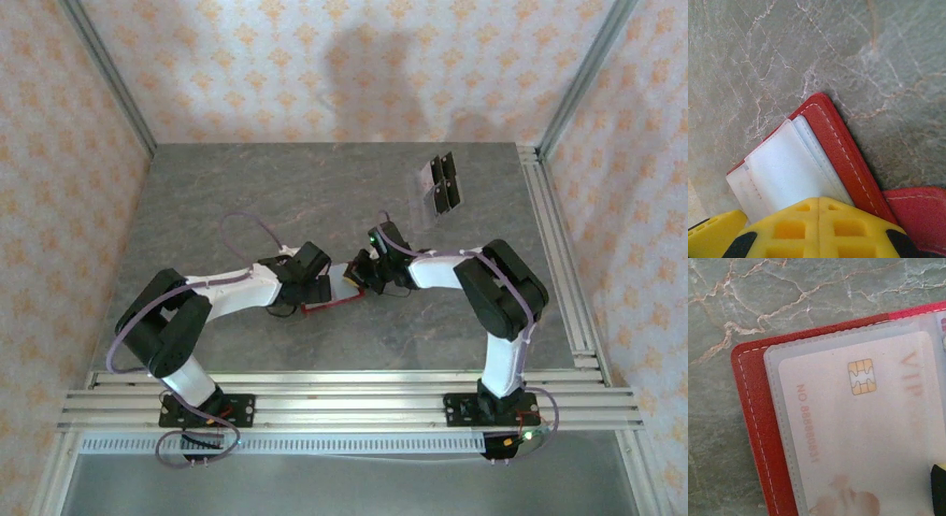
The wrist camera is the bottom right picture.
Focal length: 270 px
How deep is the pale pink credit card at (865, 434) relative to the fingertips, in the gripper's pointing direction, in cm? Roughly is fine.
About 1 centimeter along the axis.

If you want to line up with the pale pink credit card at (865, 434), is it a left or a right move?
Going by the photo, right.

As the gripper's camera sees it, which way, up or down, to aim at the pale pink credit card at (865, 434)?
Up, as the camera sees it.

